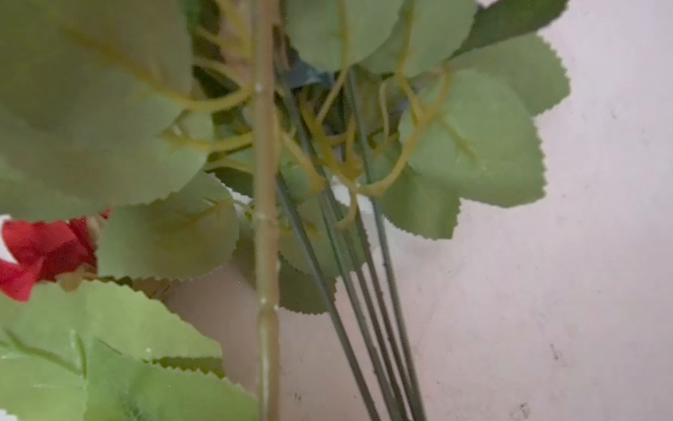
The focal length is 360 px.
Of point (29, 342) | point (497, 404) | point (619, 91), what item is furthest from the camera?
point (619, 91)

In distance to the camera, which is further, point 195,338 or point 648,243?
point 648,243

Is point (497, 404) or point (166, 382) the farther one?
point (497, 404)

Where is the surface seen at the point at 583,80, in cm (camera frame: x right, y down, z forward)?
(9.0, -4.4, 16.2)

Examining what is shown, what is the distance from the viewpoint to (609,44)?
0.543 ft

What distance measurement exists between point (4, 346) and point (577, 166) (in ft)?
0.650

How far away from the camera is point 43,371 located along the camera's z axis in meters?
0.093

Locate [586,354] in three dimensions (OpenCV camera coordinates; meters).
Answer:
(0.080, 0.045, 0.133)

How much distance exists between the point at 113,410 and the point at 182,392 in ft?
0.077

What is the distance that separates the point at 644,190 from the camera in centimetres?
14.8

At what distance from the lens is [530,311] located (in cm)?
13.9

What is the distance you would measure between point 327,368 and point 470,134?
0.300 feet

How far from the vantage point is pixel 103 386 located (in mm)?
96

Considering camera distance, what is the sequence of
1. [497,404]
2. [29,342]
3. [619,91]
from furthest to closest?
1. [619,91]
2. [497,404]
3. [29,342]

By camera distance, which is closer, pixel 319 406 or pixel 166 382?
pixel 166 382

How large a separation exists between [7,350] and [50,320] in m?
0.015

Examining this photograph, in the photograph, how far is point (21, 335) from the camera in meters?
0.087

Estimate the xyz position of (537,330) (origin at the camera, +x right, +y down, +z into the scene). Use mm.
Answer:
(67, 40, 136)

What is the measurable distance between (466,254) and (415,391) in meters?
0.051

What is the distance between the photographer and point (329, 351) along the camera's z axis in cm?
14.0

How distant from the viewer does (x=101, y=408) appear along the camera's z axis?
0.094m

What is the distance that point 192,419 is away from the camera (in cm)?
9.3

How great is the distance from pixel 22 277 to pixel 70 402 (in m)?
0.045
